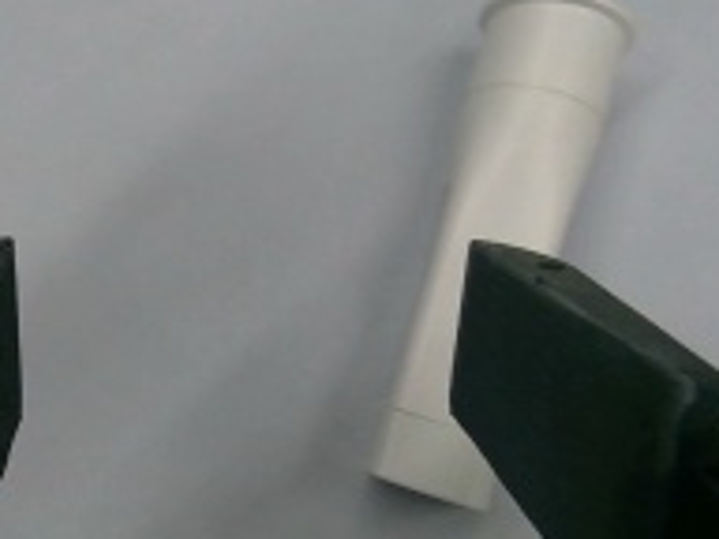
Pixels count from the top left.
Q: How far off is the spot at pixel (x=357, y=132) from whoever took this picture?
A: 176 millimetres
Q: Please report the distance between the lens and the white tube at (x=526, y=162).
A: 157 millimetres
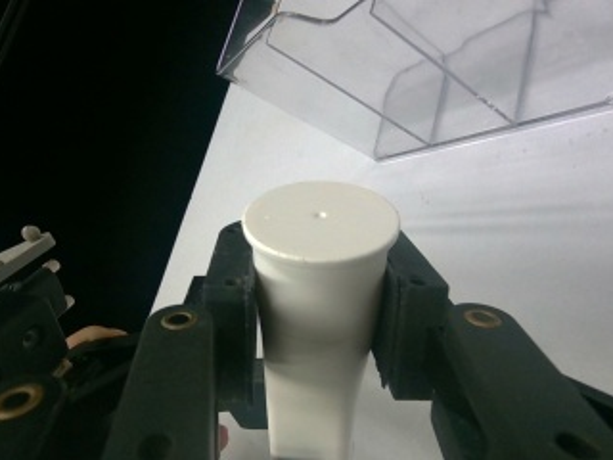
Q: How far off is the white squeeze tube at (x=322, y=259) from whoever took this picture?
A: 73 millimetres
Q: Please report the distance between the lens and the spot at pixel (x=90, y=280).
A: 1029 millimetres
